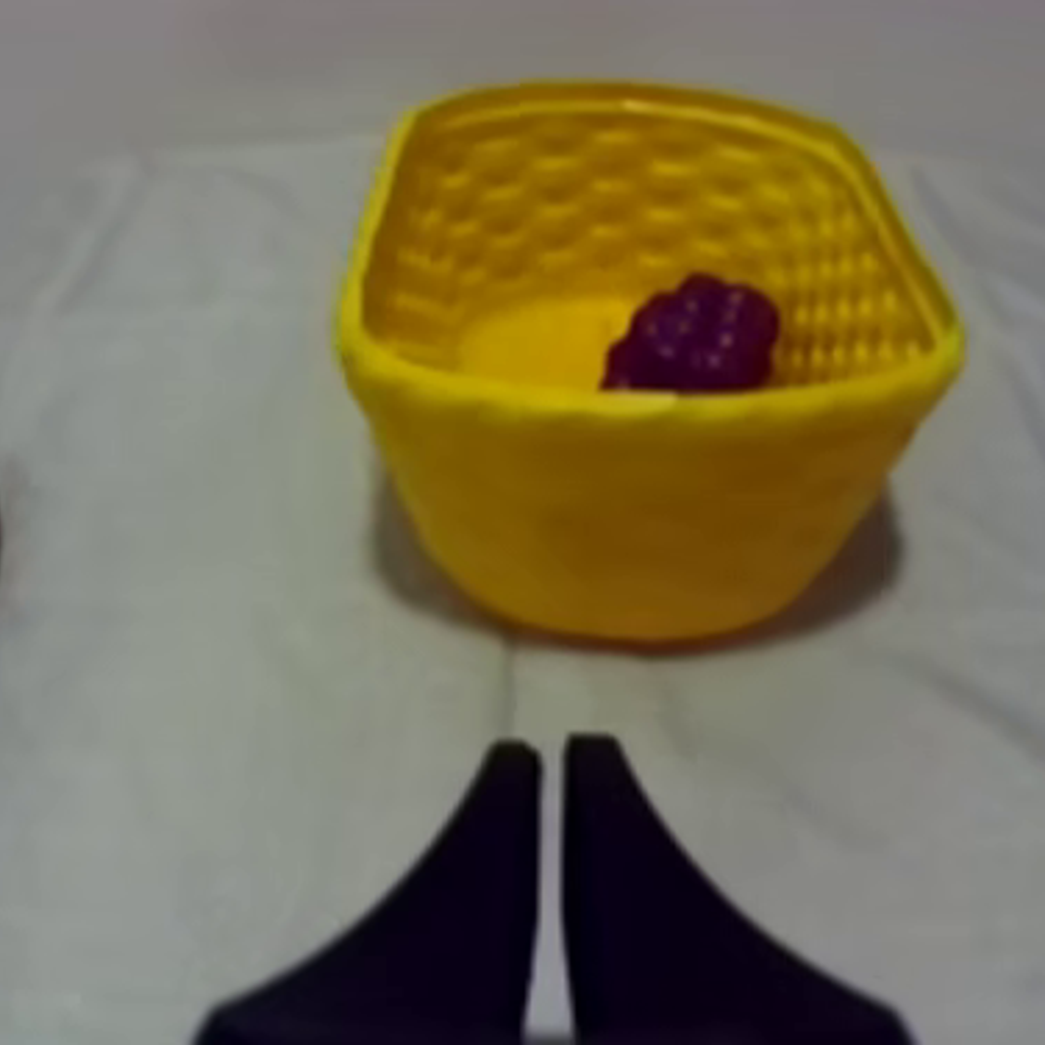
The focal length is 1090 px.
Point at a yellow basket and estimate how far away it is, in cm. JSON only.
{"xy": [632, 512], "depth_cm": 28.8}
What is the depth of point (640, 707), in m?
0.326
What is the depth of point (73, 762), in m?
0.299
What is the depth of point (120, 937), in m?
0.261
